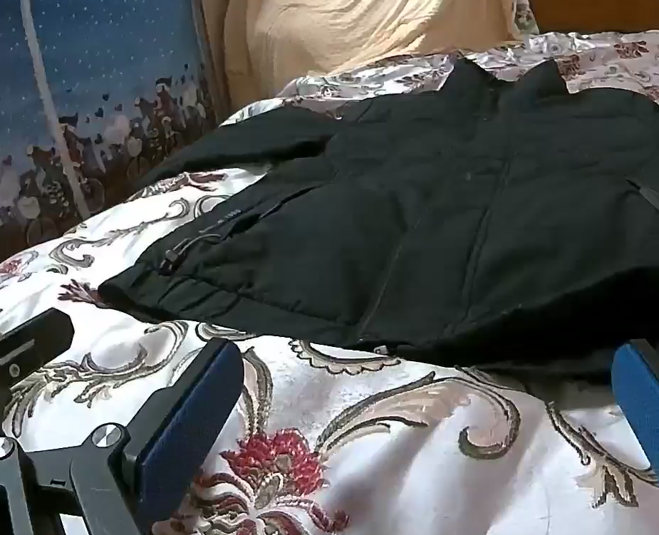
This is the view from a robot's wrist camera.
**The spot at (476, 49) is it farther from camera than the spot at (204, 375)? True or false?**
True.

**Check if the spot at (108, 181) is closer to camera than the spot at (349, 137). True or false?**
False.

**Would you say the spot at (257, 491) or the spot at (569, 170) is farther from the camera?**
The spot at (569, 170).

